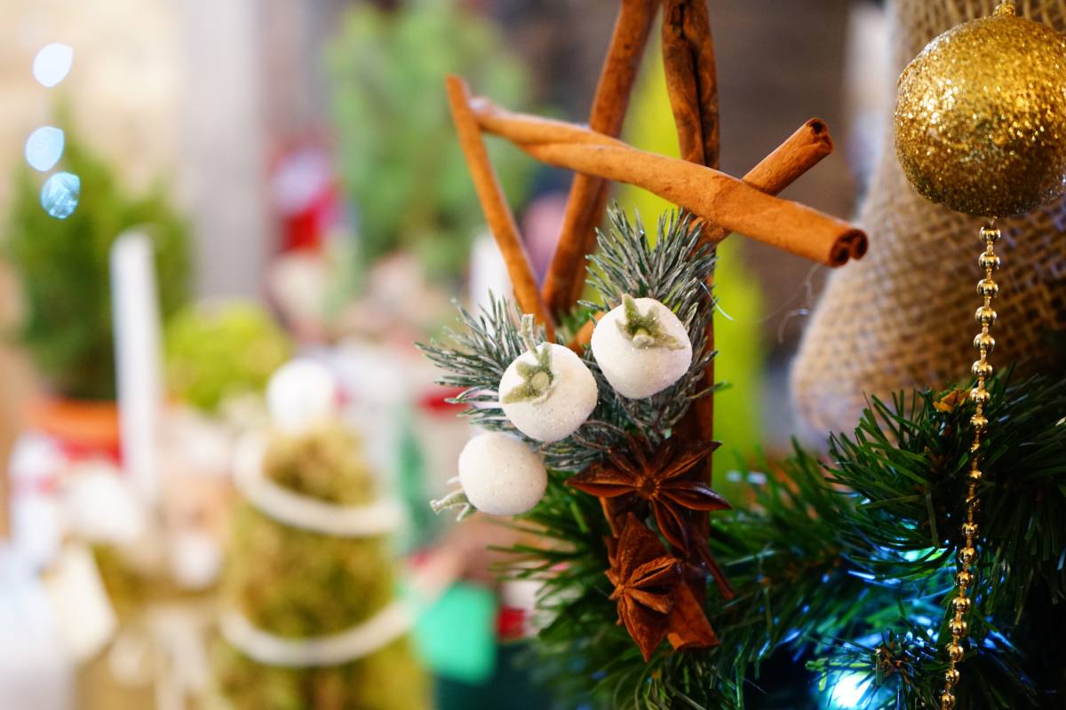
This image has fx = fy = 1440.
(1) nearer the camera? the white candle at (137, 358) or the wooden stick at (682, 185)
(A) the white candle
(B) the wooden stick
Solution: B
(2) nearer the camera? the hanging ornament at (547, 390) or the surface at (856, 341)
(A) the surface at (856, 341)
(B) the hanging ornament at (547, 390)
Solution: B
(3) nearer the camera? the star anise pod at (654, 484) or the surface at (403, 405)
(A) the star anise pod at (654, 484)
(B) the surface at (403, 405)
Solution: A
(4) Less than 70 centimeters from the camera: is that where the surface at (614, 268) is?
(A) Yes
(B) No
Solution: A
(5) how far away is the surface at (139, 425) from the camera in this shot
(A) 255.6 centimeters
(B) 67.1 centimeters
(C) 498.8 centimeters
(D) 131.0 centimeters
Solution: B
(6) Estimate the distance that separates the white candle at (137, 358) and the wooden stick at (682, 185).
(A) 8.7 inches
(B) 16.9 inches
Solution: B
